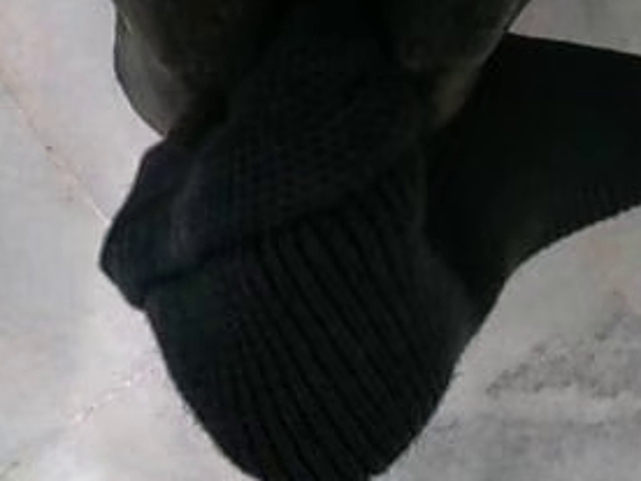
Do you think the spot at column 73, row 252 or the spot at column 261, row 465 is closer to the camera? the spot at column 261, row 465
What's the distance to the spot at column 614, row 245 from the camera position? Measure in metres. 0.609 m
The spot at column 303, row 396 and the spot at column 84, row 203: which of them is farther from the lens? the spot at column 84, row 203
Find the distance between the spot at column 94, row 200 and the camera. Measure in metres. 0.636 m
Need depth of the spot at column 614, row 342 from the camera. Measure in metres. 0.623 m
What's the spatial distance between the spot at column 84, row 203 and the spot at column 614, row 245? Measure in metres. 0.355 m
